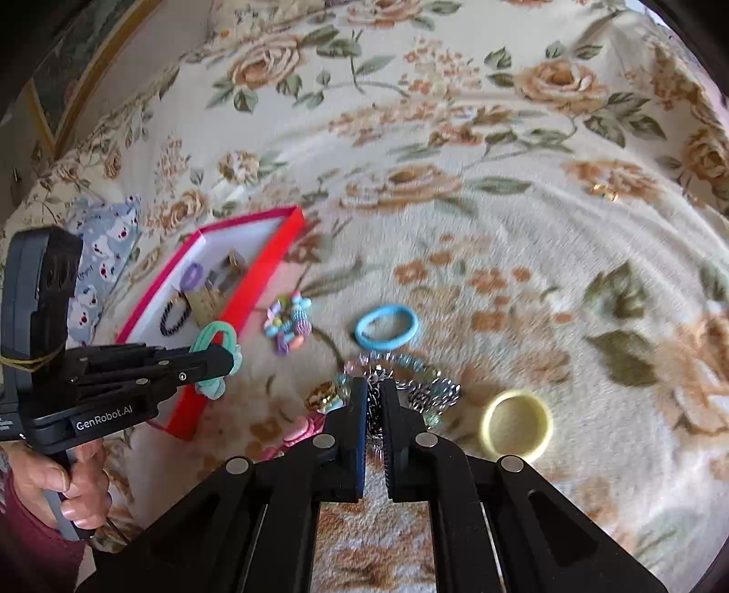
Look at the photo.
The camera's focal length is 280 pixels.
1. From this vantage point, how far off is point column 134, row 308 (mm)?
Approximately 394 millimetres.
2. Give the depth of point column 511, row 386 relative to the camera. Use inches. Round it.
Estimated at 5 inches.
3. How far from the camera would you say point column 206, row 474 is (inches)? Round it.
6 inches from the camera.
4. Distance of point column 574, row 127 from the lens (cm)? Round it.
Approximately 29 centimetres.
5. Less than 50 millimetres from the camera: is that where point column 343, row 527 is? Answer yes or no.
no
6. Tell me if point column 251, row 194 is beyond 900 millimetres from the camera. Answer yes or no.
no
